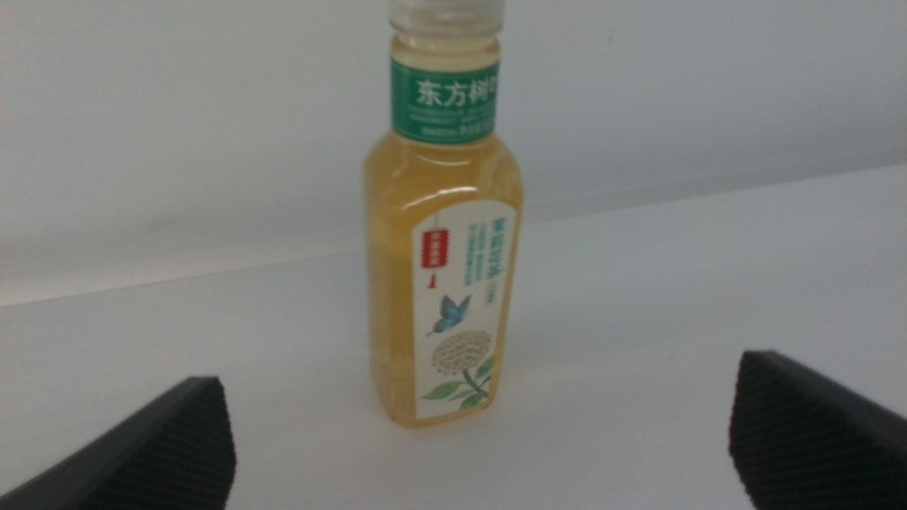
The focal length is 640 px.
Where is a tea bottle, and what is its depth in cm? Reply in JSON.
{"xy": [442, 242], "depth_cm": 24.9}
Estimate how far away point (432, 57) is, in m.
0.22
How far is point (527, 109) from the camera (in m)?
0.47
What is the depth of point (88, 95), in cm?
36.3
